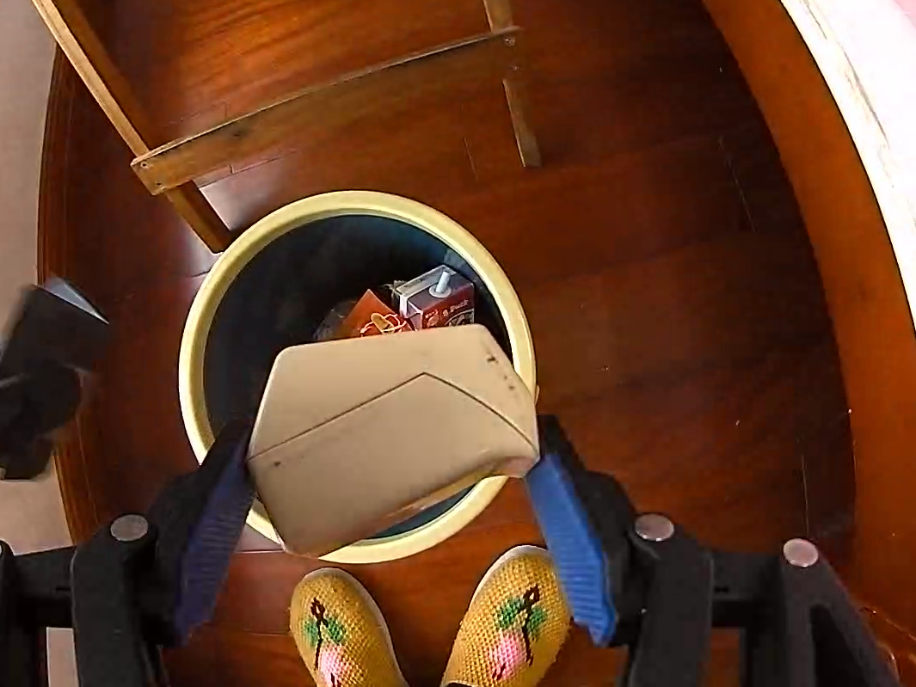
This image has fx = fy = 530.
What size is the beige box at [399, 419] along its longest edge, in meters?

Approximately 0.059 m.

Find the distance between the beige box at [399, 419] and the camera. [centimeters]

Approximately 10.1 cm.

